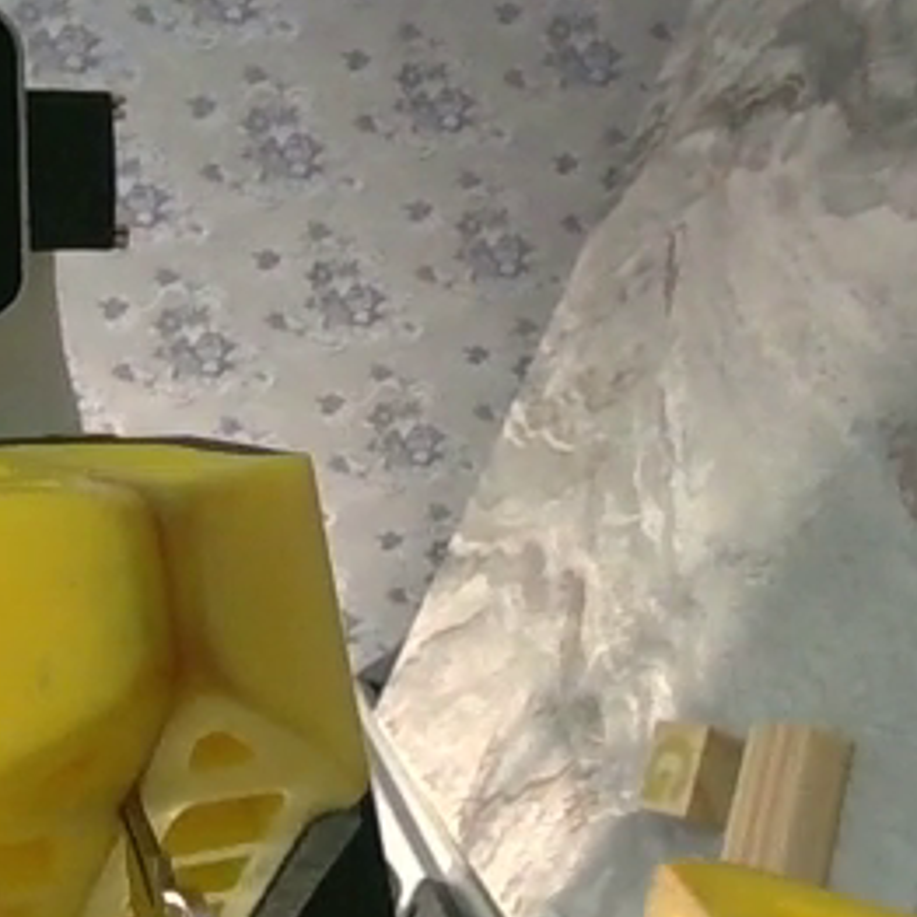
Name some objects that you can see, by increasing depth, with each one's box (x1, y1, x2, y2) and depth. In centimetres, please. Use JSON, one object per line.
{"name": "wooden block", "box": [721, 724, 850, 886], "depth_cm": 37.2}
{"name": "wooden block", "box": [640, 721, 742, 830], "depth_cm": 41.8}

